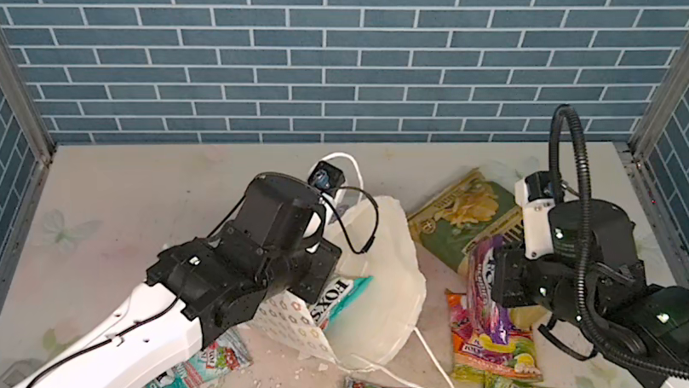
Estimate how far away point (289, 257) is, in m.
0.639
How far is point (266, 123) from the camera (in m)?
1.229
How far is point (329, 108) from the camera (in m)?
1.213
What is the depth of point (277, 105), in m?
1.193
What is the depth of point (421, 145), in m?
1.254
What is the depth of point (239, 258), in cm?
57.5
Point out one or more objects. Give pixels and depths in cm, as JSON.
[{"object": "white printed paper bag", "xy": [376, 333], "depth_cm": 88.1}, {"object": "green Fox's mint candy bag", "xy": [229, 355], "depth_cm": 92.7}]
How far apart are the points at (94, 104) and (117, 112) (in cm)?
4.4
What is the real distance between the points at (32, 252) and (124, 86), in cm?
33.7
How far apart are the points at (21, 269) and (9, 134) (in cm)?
26.1
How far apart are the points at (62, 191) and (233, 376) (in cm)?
51.0
